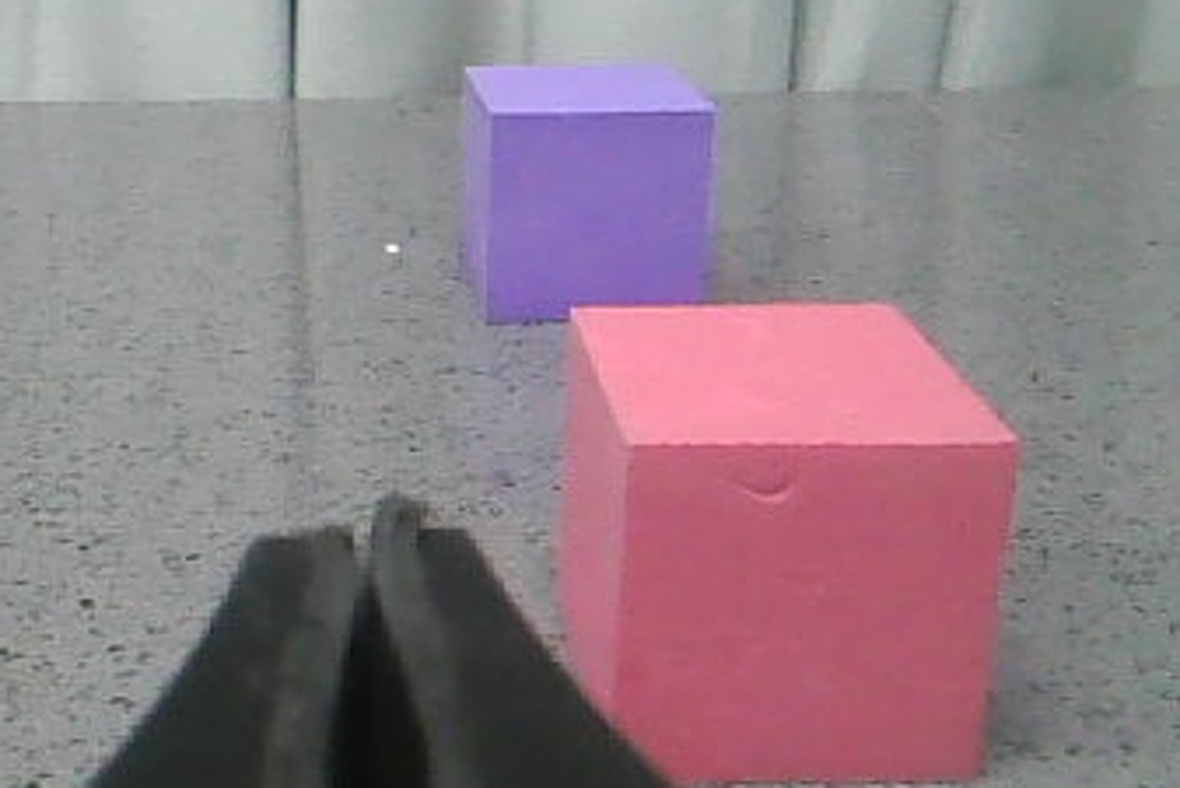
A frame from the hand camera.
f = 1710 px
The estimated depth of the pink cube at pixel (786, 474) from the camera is 0.259 metres.
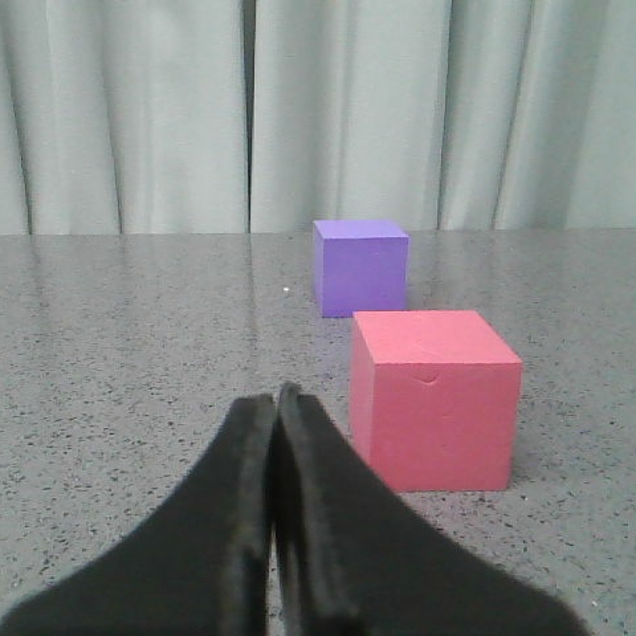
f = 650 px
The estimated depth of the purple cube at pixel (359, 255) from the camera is 0.457 metres.
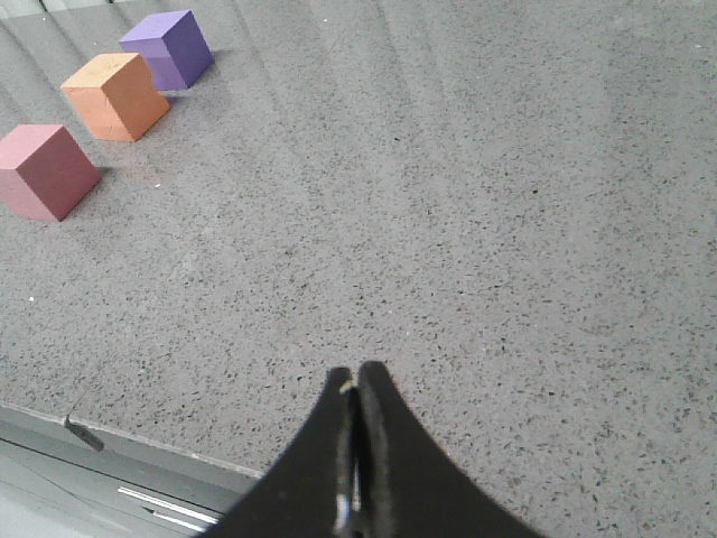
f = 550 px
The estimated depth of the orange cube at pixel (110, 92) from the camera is 0.517 metres.
